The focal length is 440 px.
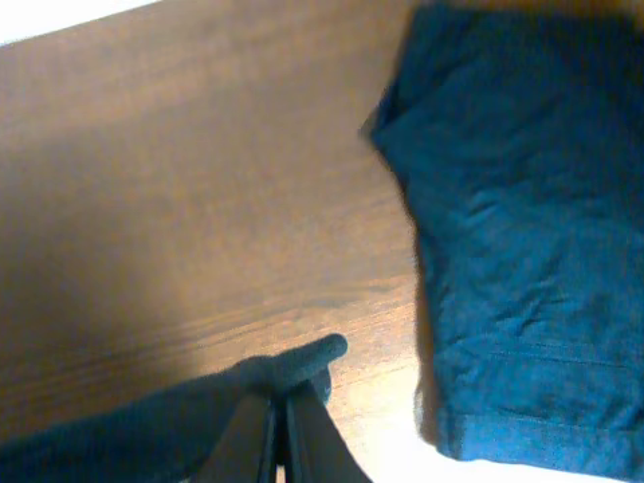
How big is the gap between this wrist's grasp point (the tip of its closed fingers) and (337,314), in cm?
34.7

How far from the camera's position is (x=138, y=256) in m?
0.436

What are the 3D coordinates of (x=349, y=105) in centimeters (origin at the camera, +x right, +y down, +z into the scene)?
(3.0, -15.4, 49.6)

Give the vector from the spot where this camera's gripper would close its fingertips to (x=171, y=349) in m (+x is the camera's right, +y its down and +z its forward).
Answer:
(-0.139, 0.072, 0.322)

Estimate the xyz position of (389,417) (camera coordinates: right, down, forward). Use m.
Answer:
(0.063, 0.167, 0.419)

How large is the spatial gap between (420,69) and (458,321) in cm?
28.1

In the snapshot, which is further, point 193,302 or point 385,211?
point 385,211

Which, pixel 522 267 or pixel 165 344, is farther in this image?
pixel 522 267

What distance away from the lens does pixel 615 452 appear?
1.337 ft

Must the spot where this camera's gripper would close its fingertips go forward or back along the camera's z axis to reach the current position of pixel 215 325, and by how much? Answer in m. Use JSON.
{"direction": "forward", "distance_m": 0.331}

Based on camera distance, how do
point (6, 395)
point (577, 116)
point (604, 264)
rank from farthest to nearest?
point (577, 116) > point (604, 264) > point (6, 395)

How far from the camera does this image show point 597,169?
475 mm

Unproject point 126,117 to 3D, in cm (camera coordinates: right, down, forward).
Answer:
(-22.2, -14.1, 47.3)

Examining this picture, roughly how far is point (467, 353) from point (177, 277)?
0.944 feet

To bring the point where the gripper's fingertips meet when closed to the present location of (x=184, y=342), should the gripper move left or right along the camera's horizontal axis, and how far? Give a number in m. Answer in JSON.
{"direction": "left", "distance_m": 0.127}

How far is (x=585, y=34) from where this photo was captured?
0.524 m

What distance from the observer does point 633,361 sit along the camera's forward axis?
16.98 inches

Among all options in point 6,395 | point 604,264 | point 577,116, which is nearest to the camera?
point 6,395

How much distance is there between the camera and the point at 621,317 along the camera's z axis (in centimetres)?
44.0

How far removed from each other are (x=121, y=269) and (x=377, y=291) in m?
0.264

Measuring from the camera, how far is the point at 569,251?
0.454 metres

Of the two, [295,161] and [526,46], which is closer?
[295,161]

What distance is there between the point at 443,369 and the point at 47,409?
0.378 m

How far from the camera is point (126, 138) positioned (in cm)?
46.7

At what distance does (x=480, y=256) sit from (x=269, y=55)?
324 millimetres

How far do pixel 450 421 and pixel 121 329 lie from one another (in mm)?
321

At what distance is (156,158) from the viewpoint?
18.26 inches
